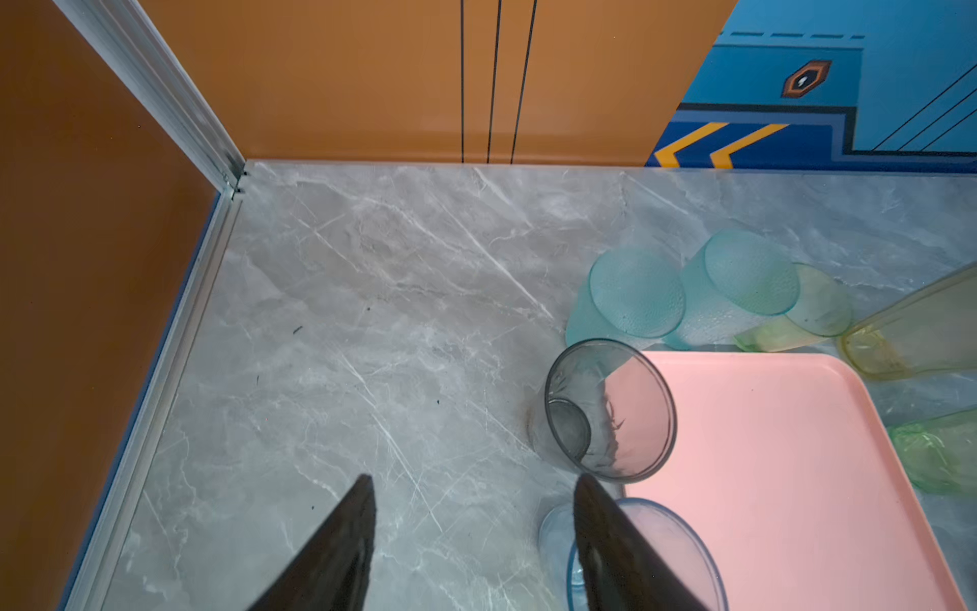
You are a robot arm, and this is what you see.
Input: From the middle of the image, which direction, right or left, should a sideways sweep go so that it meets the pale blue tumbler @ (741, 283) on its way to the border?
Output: right
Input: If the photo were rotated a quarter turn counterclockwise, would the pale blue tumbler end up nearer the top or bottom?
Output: top
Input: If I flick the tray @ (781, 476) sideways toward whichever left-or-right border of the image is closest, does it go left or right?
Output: right
